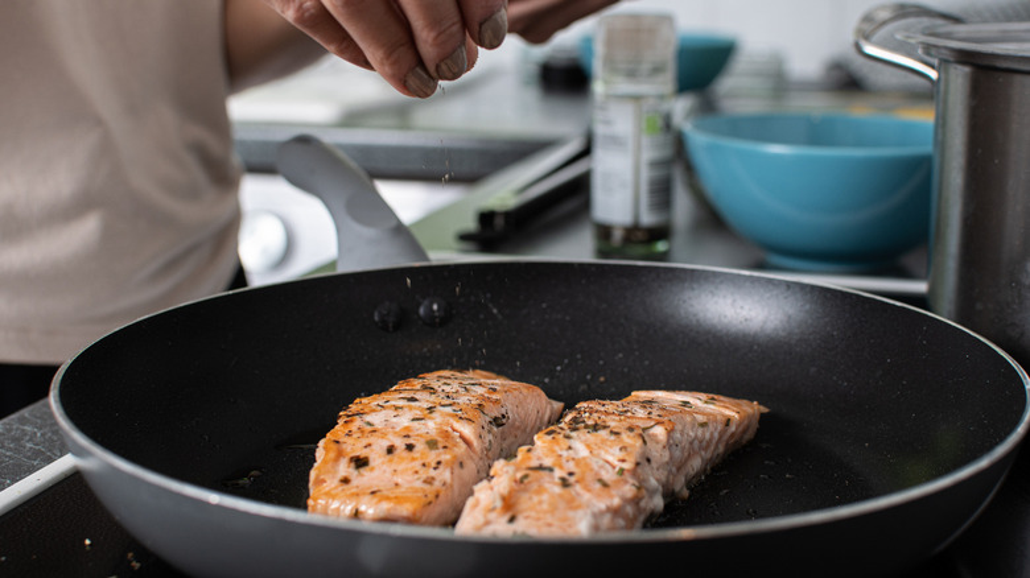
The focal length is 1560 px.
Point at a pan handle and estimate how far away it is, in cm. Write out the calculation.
Location: (349, 206)
Endpoints: (291, 139), (402, 264)
Size in the image = sqrt((402 - 291)**2 + (264 - 139)**2) = 167 px
Actual size ~ 7.4 cm
Distance from the camera = focal length * actual size / size in the image = 1560 * 7.4 / 167 = 69.1 cm
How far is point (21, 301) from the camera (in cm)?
73.1
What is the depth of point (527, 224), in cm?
87.3
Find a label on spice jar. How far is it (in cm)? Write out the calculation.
Location: (631, 161)
Endpoints: (630, 226), (633, 96)
Size in the image = sqrt((633 - 630)**2 + (226 - 96)**2) = 130 px
Actual size ~ 6.7 cm
Distance from the camera = focal length * actual size / size in the image = 1560 * 6.7 / 130 = 80.4 cm
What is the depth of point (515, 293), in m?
0.686
